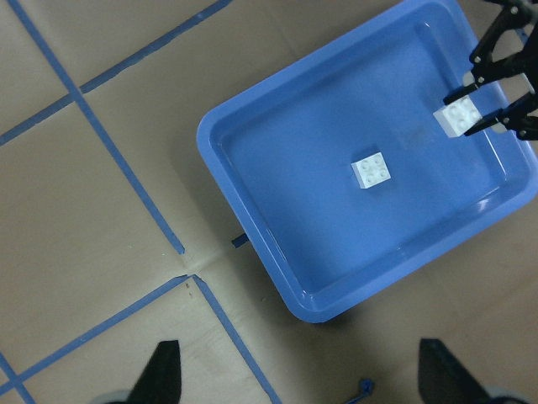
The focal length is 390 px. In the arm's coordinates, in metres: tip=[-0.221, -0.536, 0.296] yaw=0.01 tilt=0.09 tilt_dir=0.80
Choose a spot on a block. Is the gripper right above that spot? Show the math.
Block: pixel (371, 170)
Where the gripper would land: (267, 245)
Offset right in the image ~ 0.121 m
Offset up in the image ~ 0.082 m
Image right, in the arm's axes = (cos(yaw), sin(yaw)) = (cos(0.01), sin(0.01)) = (1.000, 0.010)
Image up, in the arm's axes = (-sin(yaw), cos(yaw)) = (-0.010, 1.000)
Move = offset right * image right + offset up * image up = 0.121 * (1.000, 0.010) + 0.082 * (-0.010, 1.000) = (0.120, 0.083) m
Target = tip + move = (-0.221, -0.536) + (0.120, 0.083) = (-0.101, -0.453) m
Distance to move = sqrt(0.120**2 + 0.083**2) = 0.146 m
Lined up (within 0.02 m)? 0.146 >= 0.02, so no
